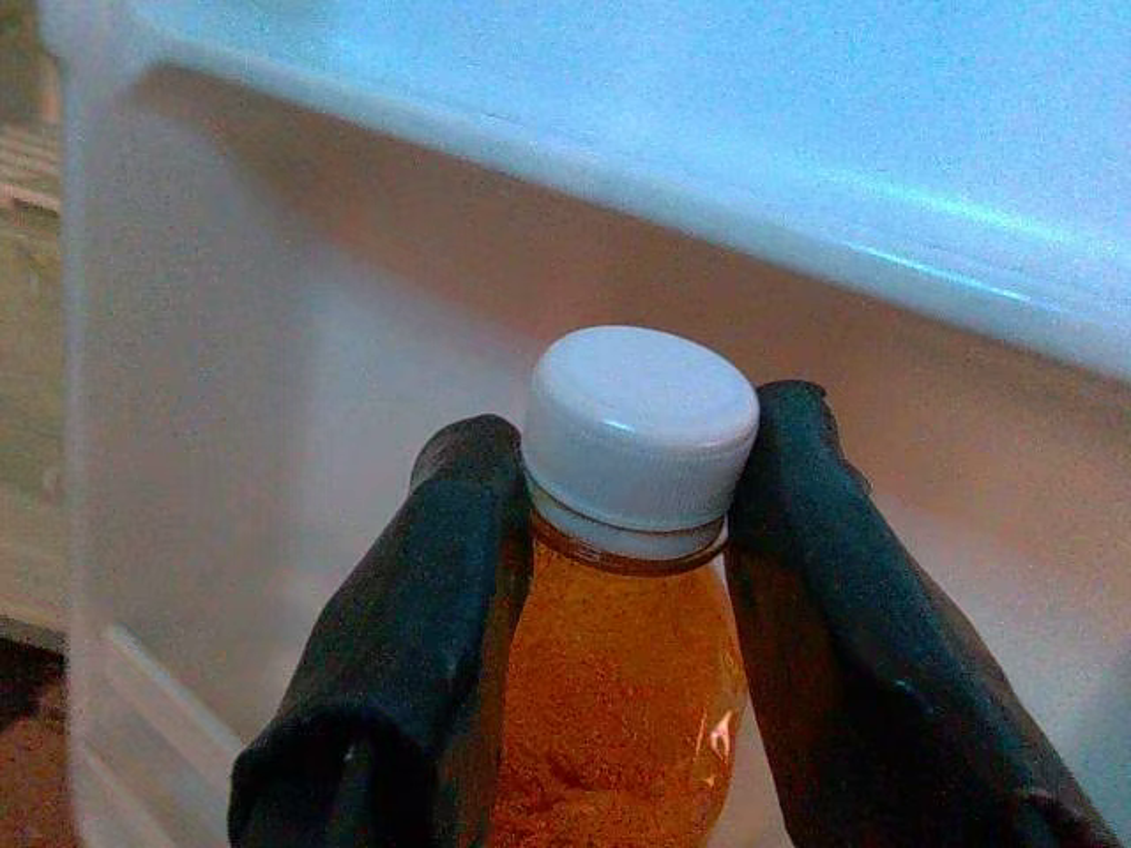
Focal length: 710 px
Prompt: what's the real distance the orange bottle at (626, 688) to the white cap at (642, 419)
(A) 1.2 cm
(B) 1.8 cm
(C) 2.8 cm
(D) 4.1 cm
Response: D

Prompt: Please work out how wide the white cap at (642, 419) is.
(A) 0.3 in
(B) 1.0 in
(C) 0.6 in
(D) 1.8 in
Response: B

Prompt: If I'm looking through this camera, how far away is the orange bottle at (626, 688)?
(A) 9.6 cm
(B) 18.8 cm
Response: A

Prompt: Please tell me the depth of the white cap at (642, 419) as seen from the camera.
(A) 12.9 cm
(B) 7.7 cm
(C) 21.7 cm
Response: B

